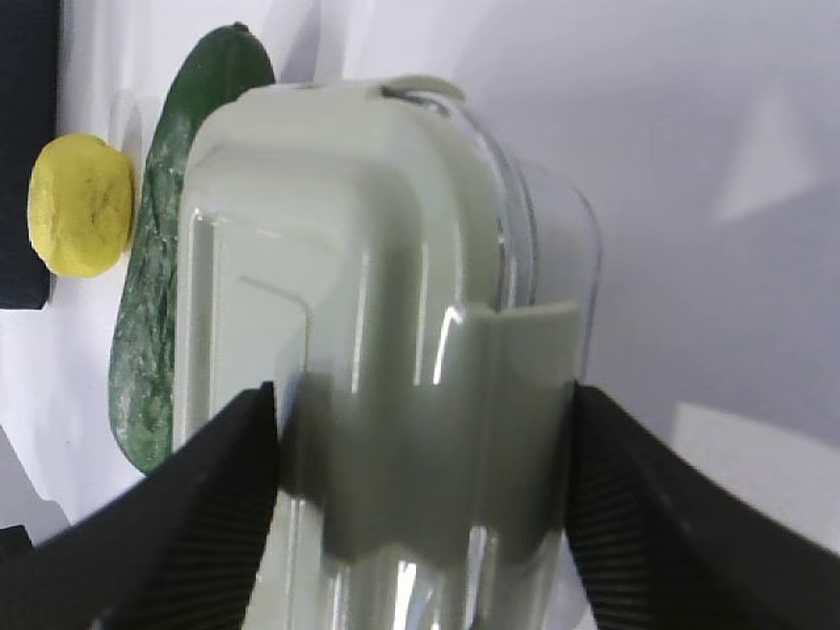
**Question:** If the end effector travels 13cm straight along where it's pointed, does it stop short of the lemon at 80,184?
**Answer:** Yes

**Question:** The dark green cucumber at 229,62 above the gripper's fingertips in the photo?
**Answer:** Yes.

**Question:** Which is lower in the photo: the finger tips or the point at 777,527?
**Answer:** In the photo, the point at 777,527 appears lower than the finger tips.

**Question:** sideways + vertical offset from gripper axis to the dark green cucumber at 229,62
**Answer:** You'd move 5.4cm left and 5.5cm up.

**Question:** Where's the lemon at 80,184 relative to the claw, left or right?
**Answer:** Left, no doubt.

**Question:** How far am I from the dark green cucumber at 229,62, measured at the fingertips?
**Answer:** That's about 13.2cm.

